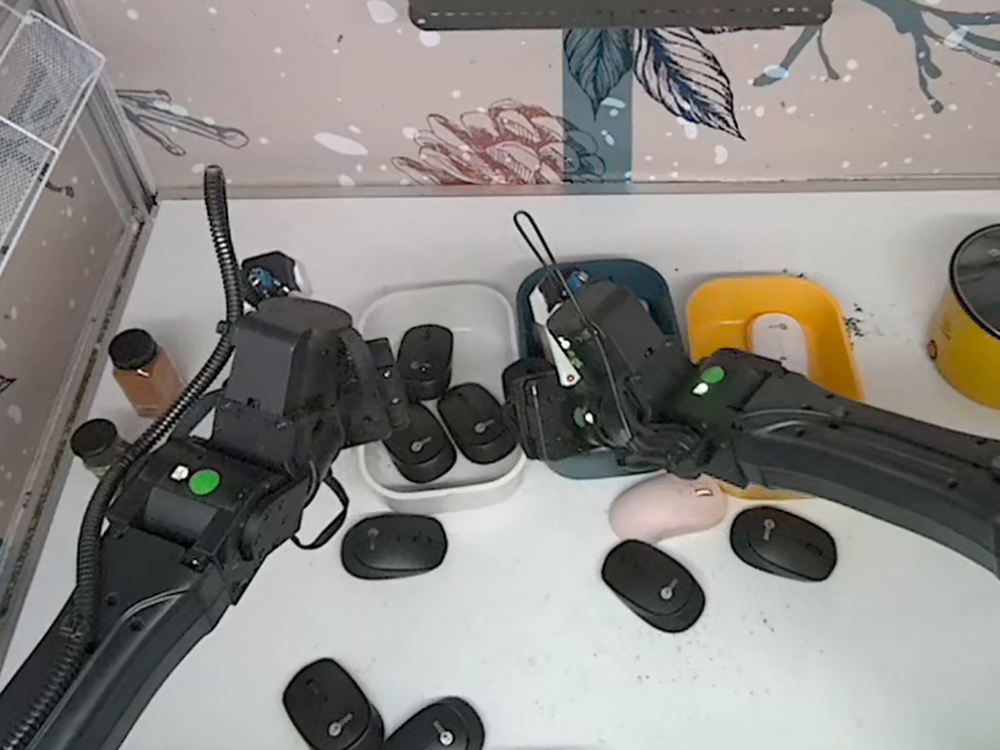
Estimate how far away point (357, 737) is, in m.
0.799
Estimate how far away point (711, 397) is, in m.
0.631
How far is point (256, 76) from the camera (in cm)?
115.9
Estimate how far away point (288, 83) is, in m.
1.168
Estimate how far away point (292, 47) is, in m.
1.132
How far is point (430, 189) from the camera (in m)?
1.268
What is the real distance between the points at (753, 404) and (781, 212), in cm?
68.3
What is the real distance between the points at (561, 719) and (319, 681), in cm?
20.9
